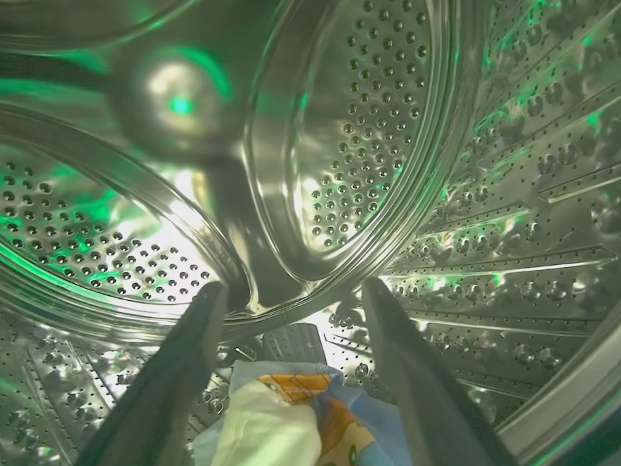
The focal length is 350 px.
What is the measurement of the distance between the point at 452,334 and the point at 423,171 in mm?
155

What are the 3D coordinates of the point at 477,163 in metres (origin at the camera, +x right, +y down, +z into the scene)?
(0.148, -0.062, 0.309)

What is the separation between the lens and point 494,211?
0.938 ft

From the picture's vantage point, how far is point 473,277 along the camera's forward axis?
288mm

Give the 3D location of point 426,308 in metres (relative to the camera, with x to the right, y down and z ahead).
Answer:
(0.105, 0.069, 0.320)

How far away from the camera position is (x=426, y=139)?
33.7 cm

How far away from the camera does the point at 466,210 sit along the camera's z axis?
311 millimetres

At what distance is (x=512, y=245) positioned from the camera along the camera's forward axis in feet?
0.869

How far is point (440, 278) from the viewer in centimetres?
31.7

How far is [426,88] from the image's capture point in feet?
1.048

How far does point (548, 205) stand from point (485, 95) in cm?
11.4

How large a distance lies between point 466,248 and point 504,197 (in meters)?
0.052

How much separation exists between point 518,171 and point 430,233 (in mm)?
97

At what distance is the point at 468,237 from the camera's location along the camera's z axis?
0.995 feet

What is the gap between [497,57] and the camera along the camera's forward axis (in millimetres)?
281

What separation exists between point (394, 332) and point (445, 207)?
10.96 inches

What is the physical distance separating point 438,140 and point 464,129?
0.025 metres

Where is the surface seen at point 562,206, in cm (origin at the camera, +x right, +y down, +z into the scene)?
(17.0, -1.8, 23.5)
